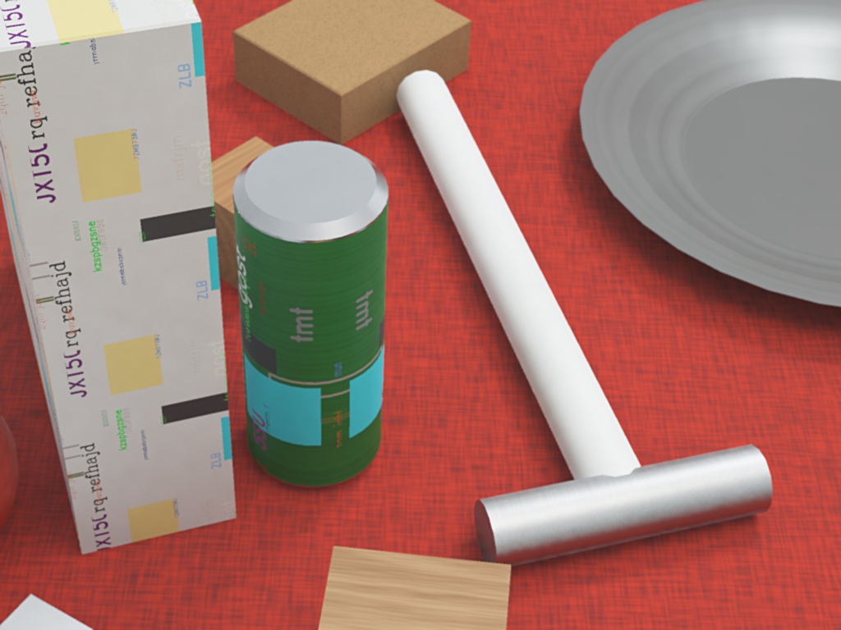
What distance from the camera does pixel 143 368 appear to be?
52.4 centimetres

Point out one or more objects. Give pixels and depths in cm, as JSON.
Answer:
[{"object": "can", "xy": [312, 309], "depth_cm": 53.6}, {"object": "box", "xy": [347, 57], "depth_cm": 76.6}]

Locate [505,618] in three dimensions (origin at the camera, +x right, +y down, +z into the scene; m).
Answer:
(0.027, 0.096, 0.494)

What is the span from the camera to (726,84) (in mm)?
807

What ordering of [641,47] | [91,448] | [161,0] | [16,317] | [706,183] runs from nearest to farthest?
[161,0] → [91,448] → [16,317] → [706,183] → [641,47]

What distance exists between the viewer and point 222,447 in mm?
564

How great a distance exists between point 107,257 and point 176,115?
5.6cm

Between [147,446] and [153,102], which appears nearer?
[153,102]

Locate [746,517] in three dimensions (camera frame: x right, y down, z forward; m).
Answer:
(0.126, 0.078, 0.603)

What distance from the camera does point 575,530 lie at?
22.44 inches

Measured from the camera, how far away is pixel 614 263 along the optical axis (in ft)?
2.33

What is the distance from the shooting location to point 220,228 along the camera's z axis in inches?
26.39

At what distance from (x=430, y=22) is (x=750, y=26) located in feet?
0.57

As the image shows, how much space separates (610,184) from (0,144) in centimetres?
29.9

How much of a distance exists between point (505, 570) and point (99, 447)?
14.9 centimetres

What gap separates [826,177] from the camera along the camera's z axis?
29.70 inches

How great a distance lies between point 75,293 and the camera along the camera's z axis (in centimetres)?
49.3

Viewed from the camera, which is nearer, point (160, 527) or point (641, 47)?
point (160, 527)
